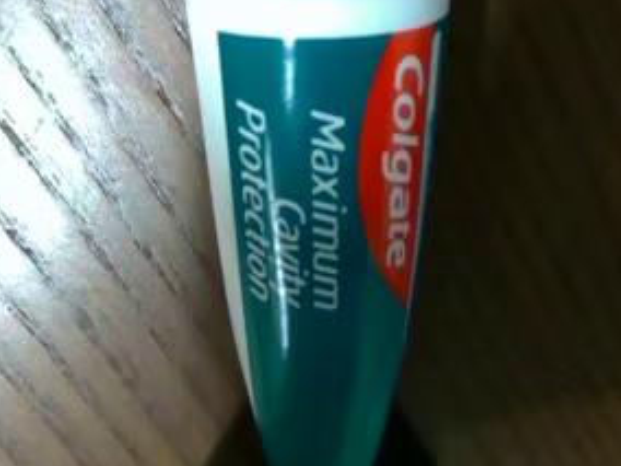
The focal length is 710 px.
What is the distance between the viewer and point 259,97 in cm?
6.1

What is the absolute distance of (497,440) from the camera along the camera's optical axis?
104 millimetres

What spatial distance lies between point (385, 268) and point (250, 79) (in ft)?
0.071

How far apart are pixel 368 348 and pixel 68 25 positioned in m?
0.047

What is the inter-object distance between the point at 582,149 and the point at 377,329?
35 mm

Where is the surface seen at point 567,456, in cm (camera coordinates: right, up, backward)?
(3.7, -3.2, -10.6)

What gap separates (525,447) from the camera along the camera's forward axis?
0.105m

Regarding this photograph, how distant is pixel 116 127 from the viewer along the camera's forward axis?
81 mm

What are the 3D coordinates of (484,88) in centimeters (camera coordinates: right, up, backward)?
(2.0, 1.6, -7.9)

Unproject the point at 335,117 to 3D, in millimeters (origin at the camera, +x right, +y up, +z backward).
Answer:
(2, 10, -60)

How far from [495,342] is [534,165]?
0.084 feet

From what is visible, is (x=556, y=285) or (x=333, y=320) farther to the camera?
(x=556, y=285)

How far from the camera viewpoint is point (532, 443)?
0.105 metres

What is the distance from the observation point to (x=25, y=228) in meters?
0.087

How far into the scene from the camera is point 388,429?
83 millimetres

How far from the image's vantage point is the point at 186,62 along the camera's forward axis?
7.8cm

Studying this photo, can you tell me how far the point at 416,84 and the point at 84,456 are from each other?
7.6 cm

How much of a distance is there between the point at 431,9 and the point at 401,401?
5.8 cm

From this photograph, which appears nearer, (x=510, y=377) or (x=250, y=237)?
(x=250, y=237)

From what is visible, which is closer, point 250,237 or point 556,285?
point 250,237

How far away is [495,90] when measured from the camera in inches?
3.12
